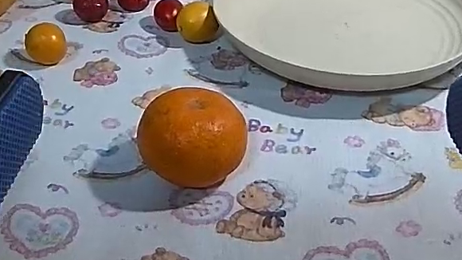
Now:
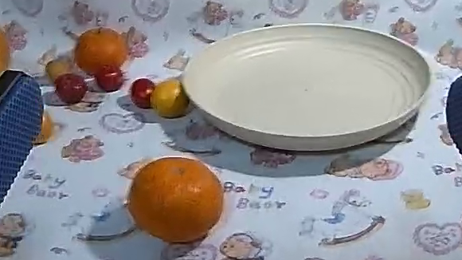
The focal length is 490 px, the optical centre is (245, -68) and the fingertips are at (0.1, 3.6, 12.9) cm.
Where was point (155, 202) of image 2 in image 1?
[167, 140]
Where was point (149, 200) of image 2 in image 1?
[161, 137]
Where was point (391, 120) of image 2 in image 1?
[437, 64]
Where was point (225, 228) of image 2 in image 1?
[246, 174]
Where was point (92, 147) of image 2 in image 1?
[106, 71]
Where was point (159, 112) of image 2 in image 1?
[184, 36]
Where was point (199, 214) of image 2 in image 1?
[217, 157]
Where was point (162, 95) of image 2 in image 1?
[189, 17]
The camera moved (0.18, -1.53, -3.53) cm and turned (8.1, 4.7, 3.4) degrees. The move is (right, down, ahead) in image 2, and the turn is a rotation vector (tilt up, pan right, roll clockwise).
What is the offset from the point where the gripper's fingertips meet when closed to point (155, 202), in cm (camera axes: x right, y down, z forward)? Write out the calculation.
In image 1: (167, 140)
Lens distortion: too large to triangulate
Depth by eye ≈ 21.4 cm
Right of the camera ≈ -4.5 cm
Down from the camera ≈ 13.4 cm
From the fingertips = (right, down, depth) − fingertips = (-4.5, 13.4, 21.4) − (0.1, 3.6, 12.9) = (-4.6, 9.8, 8.5) cm
If I closed now, would that point be between the fingertips? no
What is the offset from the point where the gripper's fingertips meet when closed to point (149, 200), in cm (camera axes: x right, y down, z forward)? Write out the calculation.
In image 1: (161, 137)
Lens distortion: too large to triangulate
Depth by eye ≈ 21.5 cm
Right of the camera ≈ -4.8 cm
Down from the camera ≈ 13.4 cm
From the fingertips = (right, down, depth) − fingertips = (-4.8, 13.4, 21.5) − (0.1, 3.6, 12.9) = (-4.9, 9.8, 8.6) cm
If I closed now, would that point be between the fingertips? no
